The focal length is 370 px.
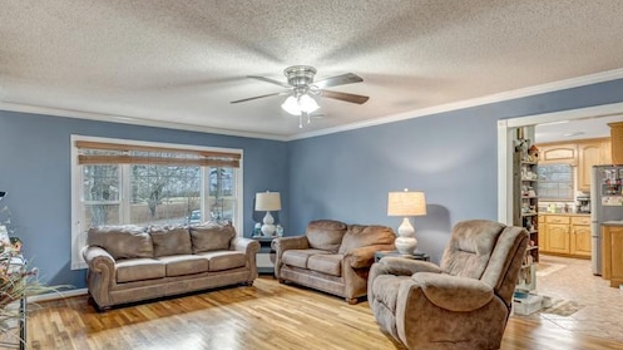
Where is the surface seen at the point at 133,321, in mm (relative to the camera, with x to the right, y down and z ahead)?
(-1808, 1489, 3534)

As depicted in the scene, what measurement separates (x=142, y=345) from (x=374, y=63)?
3058 mm

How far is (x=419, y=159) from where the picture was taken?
4988 mm

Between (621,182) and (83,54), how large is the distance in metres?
7.41

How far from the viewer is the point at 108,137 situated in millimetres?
4822

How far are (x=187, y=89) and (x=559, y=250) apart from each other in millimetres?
7793

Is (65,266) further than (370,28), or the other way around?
(65,266)

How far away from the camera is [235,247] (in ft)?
17.0

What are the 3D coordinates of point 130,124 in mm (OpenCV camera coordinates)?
(-2554, -706, 5039)

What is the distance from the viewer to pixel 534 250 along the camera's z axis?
482 centimetres

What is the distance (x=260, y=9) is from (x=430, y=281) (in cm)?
227

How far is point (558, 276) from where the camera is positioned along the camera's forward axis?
6.04 metres

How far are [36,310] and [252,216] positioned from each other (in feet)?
11.1

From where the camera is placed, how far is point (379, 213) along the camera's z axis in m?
5.44

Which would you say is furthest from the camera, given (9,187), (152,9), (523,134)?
(523,134)

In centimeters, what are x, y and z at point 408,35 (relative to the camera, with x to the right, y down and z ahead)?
(64, -93, 260)

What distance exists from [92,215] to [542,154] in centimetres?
887

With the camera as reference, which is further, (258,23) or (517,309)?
(517,309)

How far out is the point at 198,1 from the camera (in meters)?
2.05

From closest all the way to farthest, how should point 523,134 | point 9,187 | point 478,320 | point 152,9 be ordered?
point 152,9, point 478,320, point 9,187, point 523,134

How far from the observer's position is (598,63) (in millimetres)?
3324

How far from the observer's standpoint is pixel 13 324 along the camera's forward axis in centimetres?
224

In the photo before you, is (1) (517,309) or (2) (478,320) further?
(1) (517,309)
